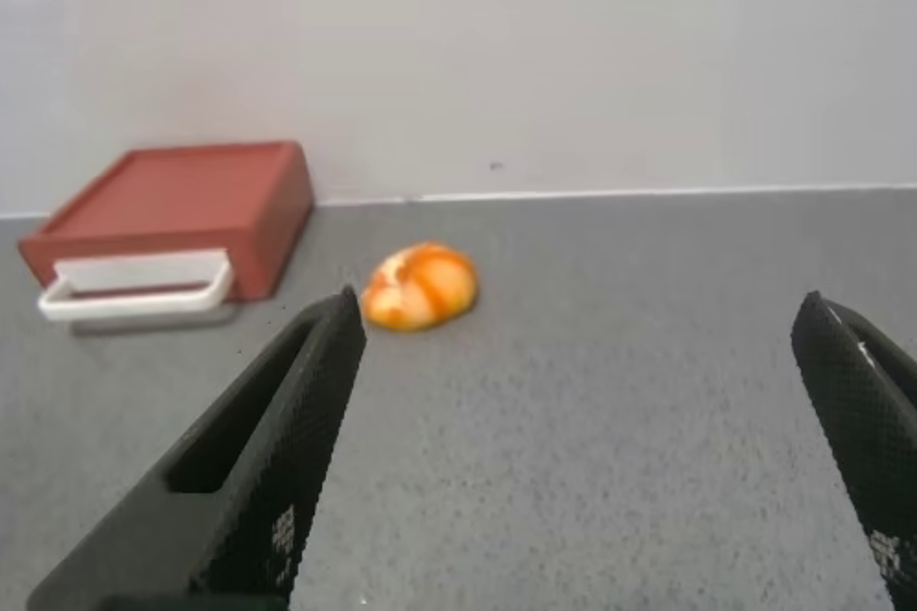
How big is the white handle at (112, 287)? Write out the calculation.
Actual size ≈ 15.7 cm
Edges: (44, 292), (233, 279)
Size in pixels = sqrt((233 - 44)^2 + (292 - 279)^2) = 189 px
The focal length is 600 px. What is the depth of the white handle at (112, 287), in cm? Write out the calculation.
Depth = focal length * actual size / size in pixels = 600 * 15.7 / 189 = 49.8 cm
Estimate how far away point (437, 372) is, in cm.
48.5
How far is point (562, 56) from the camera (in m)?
0.645
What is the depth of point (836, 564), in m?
0.342
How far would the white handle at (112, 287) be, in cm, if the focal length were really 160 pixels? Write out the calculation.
Depth = focal length * actual size / size in pixels = 160 * 15.7 / 189 = 13.3 cm
